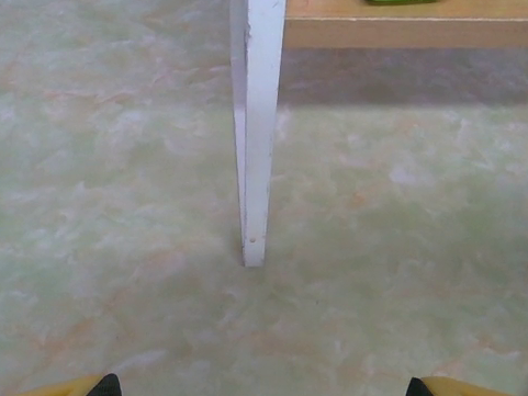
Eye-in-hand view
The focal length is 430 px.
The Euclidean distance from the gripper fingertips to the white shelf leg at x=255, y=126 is 0.106 metres.
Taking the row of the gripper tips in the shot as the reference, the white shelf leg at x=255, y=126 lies above it.
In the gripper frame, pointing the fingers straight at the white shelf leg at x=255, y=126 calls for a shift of 0.005 metres to the left and 0.027 metres up.
